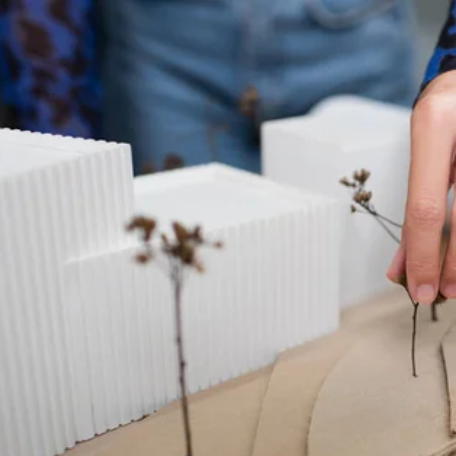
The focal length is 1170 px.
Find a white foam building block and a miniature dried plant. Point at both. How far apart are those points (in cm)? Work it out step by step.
White foam building block: pixel (218, 301), depth ≈ 71.4 cm
Miniature dried plant: pixel (174, 269), depth ≈ 59.4 cm
Difference across the image ≈ 1.8 cm
Depth difference = 71.4 - 59.4 = 12.0 cm
Straight-line distance = √(difference across the image² + depth difference²) = √(1.8² + 12.0²) = 12.1 cm
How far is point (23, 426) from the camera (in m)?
0.632
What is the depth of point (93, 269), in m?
0.647
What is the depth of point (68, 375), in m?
0.655
